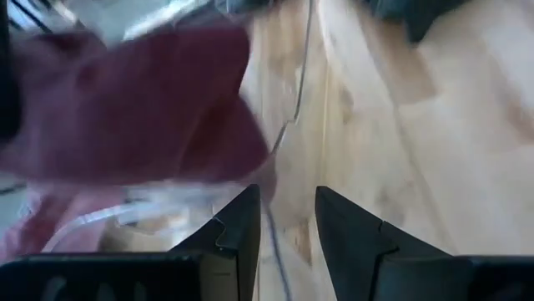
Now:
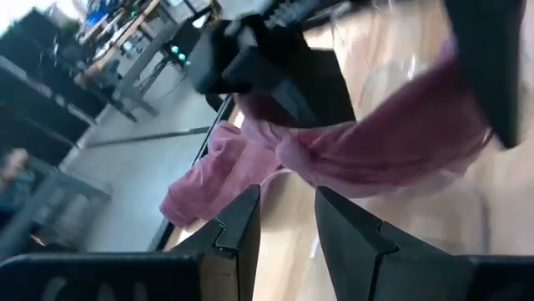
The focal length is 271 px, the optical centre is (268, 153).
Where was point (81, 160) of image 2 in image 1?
out of view
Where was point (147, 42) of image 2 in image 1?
out of view
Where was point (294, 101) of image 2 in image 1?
moved
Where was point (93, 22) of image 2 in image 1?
out of view
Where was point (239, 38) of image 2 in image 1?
out of view
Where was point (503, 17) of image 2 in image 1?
moved
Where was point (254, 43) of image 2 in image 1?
out of view
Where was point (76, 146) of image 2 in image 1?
out of view
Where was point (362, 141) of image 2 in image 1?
moved
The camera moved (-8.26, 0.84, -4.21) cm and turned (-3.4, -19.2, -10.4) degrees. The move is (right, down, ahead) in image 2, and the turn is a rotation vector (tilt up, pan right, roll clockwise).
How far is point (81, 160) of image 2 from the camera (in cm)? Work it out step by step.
In image 1: out of view, so can't triangulate
Depth ≈ 383.0 cm
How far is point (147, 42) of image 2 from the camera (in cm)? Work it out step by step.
In image 1: out of view, so can't triangulate
Depth ≈ 362.3 cm
